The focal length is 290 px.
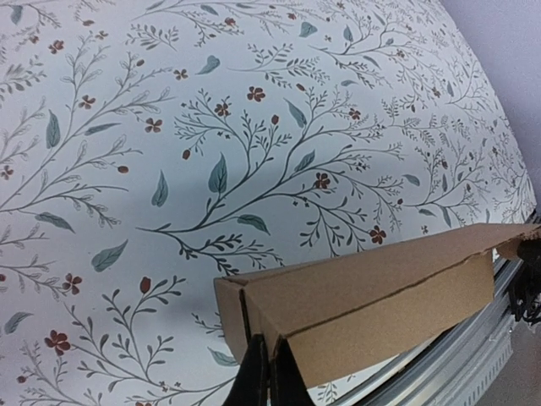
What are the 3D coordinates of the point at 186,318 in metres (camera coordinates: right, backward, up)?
(-0.057, -0.185, -0.084)

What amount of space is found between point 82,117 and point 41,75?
0.220 ft

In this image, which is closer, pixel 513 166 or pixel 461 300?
pixel 461 300

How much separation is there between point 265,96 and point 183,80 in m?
0.073

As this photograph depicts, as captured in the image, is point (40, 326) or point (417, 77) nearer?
point (40, 326)

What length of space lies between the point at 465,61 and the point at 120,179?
597 mm

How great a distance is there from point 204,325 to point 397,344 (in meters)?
0.128

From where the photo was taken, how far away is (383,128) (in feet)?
0.942

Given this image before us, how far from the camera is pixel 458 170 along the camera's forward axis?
0.322 metres

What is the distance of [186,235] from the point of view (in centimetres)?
19.8

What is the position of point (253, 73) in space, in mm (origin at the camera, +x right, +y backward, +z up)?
(-14, -249, 116)

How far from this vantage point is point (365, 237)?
0.812 ft

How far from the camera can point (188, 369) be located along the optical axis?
0.175m

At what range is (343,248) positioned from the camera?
0.779ft

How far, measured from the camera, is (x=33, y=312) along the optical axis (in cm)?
14.7

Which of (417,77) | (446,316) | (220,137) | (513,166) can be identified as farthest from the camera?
(513,166)

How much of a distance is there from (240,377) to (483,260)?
0.589ft

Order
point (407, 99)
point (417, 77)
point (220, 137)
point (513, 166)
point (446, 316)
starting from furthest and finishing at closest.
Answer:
point (513, 166) > point (417, 77) > point (407, 99) > point (220, 137) > point (446, 316)

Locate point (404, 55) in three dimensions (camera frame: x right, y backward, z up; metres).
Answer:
(0.193, -0.342, 0.202)

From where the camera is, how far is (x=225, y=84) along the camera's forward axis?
23.6 centimetres

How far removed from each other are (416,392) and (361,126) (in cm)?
28.8

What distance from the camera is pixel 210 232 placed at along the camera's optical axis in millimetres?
205

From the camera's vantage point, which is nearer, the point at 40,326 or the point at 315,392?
the point at 40,326
